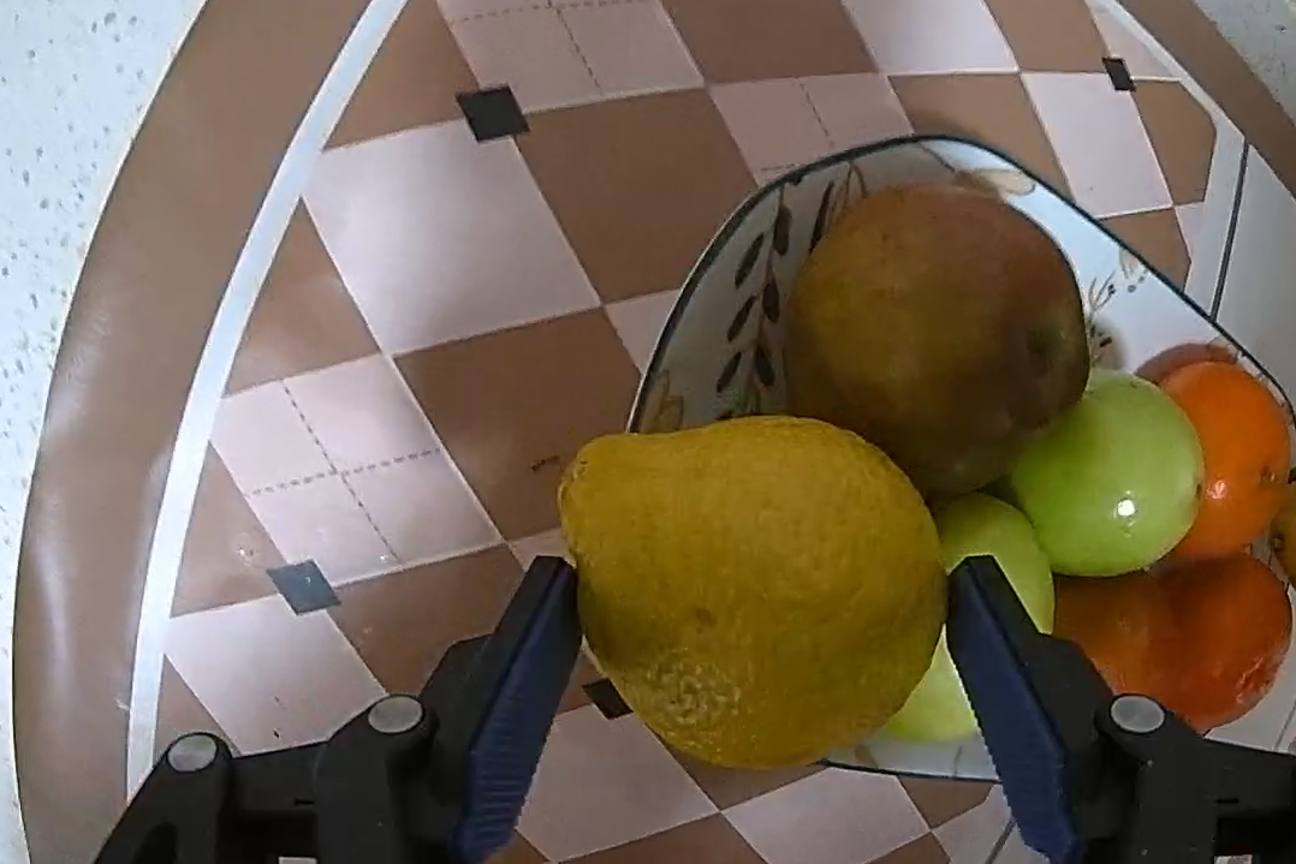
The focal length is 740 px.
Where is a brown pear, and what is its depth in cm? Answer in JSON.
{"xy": [934, 327], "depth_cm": 12.6}
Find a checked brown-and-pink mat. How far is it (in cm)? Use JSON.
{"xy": [634, 39], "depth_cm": 16.6}
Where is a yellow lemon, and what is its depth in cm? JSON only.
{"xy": [754, 591], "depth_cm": 9.3}
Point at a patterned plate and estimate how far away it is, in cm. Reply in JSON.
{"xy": [742, 279], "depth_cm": 15.6}
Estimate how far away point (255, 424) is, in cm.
14.0
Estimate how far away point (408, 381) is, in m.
0.15
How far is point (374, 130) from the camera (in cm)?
14.6
